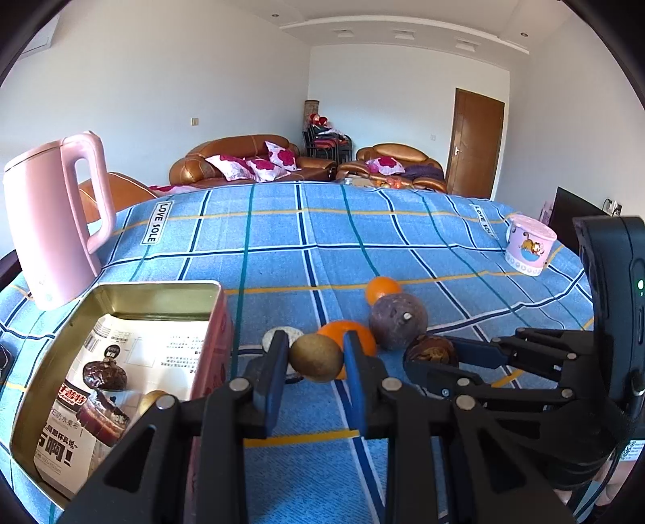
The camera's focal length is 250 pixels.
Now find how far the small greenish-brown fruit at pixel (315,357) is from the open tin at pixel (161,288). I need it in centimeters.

15.5 centimetres or so.

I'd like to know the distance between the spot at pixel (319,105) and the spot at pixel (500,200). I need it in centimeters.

About 353.9 centimetres apart.

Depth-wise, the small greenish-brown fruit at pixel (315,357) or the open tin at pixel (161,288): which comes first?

Should be the small greenish-brown fruit.

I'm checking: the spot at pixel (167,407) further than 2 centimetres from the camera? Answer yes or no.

yes

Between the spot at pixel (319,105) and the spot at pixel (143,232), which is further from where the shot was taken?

Probably the spot at pixel (319,105).

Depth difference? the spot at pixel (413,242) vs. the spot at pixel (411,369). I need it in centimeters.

The gap is 20.7 centimetres.

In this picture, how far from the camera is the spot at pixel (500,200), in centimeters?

About 309.8 centimetres from the camera.

